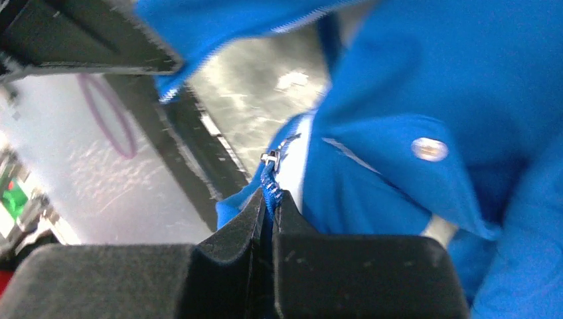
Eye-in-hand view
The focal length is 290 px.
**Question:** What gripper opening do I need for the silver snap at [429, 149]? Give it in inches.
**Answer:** Probably around 0.6 in.

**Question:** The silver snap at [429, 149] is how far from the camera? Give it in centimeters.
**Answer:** 19.3 cm or so.

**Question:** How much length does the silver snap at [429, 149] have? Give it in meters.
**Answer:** I'd guess 0.024 m.

